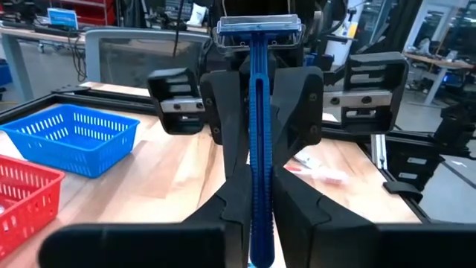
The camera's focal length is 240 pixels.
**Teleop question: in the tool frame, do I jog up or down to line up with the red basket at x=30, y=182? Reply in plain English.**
It's down in the gripper's frame.

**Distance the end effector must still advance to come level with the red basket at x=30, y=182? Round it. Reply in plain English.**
0.14 metres more.

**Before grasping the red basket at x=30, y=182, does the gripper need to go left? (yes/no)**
yes

